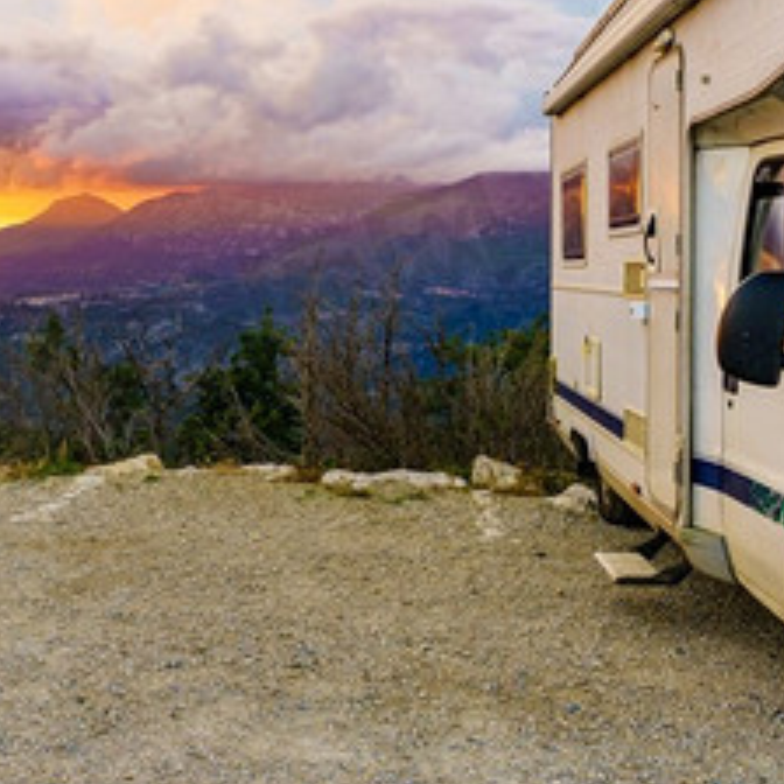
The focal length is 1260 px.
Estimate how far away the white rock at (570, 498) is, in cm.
925.0
